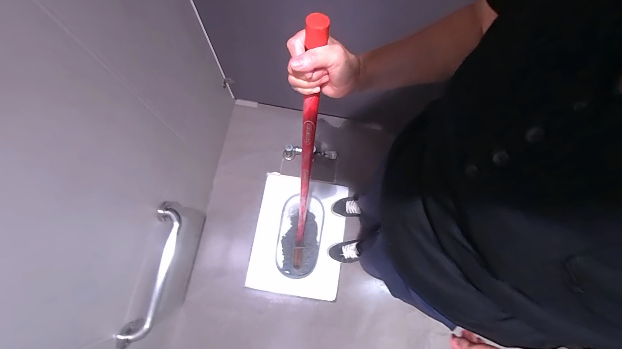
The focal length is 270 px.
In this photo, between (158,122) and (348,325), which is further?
(348,325)

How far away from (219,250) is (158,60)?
0.837 metres

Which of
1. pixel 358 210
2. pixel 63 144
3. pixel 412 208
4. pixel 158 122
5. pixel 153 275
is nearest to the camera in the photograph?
pixel 412 208

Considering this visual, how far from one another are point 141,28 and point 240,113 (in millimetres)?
768

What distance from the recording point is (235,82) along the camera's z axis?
48.64 inches

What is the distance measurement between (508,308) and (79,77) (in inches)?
32.84

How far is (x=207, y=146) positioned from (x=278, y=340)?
2.934 ft

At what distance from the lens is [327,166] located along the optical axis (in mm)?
1337

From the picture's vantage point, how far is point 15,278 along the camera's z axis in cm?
68.5

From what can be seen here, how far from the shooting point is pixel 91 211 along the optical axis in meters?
0.771

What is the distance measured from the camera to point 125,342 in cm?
77.6

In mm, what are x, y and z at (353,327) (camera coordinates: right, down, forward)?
(192, 700, 1210)

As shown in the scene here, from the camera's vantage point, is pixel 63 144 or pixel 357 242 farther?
pixel 357 242

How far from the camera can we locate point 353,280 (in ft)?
4.089

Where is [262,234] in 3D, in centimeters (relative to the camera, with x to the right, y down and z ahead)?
(-23.9, 29.6, 131.8)

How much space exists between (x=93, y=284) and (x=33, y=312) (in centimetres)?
13.1

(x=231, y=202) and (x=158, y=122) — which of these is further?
(x=231, y=202)

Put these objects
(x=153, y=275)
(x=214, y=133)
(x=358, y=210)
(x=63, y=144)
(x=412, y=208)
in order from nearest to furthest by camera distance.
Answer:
(x=412, y=208), (x=63, y=144), (x=153, y=275), (x=214, y=133), (x=358, y=210)

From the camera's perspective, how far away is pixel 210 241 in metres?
1.241

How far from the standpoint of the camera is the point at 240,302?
1.179 meters

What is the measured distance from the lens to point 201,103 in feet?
3.187

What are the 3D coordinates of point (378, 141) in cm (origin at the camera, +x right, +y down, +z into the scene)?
(34.6, -16.9, 135.3)

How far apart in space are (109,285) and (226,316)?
0.488 metres
